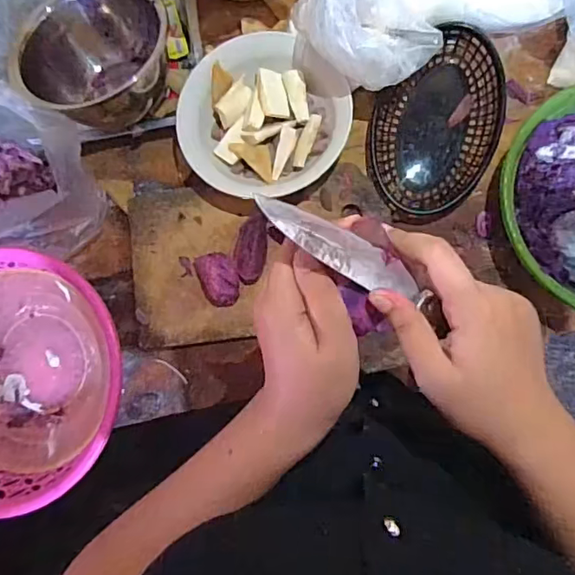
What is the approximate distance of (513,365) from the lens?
0.298m

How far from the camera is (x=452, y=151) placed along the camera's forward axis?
23.09 inches

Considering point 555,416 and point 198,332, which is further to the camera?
point 198,332

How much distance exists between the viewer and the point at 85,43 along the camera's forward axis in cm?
57.3

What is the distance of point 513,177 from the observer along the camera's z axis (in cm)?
51.2

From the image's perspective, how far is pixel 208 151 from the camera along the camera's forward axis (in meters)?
0.579

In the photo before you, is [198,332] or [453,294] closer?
[453,294]

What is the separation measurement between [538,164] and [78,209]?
0.482 meters

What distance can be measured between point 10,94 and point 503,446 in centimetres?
49.5

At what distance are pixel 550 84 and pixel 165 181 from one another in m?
0.461

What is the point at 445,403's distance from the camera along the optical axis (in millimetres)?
302

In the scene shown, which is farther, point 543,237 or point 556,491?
point 543,237

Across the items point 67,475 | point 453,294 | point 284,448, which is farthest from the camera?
point 67,475

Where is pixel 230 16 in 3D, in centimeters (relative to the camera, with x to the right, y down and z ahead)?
(-6.9, -33.4, 61.6)

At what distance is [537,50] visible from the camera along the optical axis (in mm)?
578

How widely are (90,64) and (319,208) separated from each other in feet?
1.031

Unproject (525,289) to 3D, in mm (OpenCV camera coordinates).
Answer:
(259, 0, 573)

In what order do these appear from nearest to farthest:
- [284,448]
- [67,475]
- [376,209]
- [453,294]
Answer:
[453,294] → [284,448] → [67,475] → [376,209]

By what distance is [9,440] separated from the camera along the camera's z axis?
61.9cm

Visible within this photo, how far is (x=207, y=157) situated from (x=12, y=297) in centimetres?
27.8

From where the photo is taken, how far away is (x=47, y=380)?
616mm

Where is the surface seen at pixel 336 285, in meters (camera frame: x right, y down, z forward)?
(0.028, -0.003, 0.303)

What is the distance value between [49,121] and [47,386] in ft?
0.977
